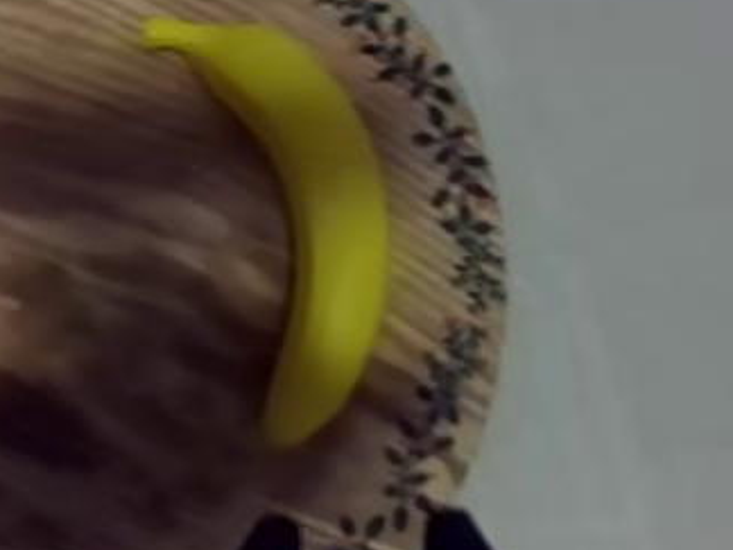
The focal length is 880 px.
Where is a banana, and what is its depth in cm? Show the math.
Location: (326, 231)
Opposite edges: (236, 24), (352, 393)
Span in pixels = sqrt((352 - 236)^2 + (393 - 24)^2) = 387 px
Actual span ≈ 12.7 cm
Depth = focal length * actual span / span in pixels = 880 * 12.7 / 387 = 28.9 cm
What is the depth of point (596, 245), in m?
0.345
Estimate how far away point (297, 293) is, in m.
0.282
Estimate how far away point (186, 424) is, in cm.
28.5
